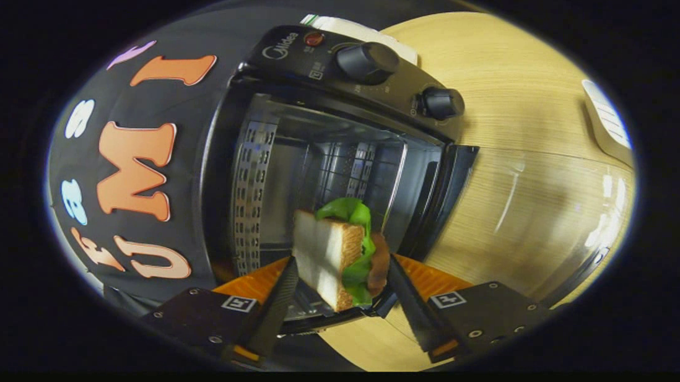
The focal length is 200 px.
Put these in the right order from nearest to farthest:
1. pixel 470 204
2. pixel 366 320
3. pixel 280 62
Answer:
pixel 280 62, pixel 470 204, pixel 366 320

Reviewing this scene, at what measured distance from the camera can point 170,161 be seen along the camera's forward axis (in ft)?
1.33

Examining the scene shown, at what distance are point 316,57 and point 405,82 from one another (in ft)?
0.23

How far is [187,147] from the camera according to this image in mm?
428

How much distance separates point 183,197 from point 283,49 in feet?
1.90

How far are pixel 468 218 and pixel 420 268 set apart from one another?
0.262ft

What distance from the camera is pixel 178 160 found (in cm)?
42.3

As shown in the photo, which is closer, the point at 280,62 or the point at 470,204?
the point at 280,62

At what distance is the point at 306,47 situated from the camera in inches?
3.35

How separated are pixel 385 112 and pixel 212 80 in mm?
552

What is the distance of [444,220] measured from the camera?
165 mm

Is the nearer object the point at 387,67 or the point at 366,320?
the point at 387,67

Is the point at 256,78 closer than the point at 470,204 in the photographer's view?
Yes

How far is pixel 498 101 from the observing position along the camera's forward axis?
0.404ft

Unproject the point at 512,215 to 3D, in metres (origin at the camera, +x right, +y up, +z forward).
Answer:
(0.137, -0.022, 0.116)

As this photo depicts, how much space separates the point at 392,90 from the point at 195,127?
54.0 cm

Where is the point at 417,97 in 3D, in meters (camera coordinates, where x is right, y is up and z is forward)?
(0.058, 0.080, 0.129)

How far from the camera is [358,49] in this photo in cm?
8.7

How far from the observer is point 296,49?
83mm

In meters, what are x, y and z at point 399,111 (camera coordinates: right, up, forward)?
(0.041, 0.063, 0.125)

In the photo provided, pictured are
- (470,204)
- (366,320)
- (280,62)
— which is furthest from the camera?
(366,320)

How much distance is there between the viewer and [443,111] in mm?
130

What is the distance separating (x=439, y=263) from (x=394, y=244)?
0.05m
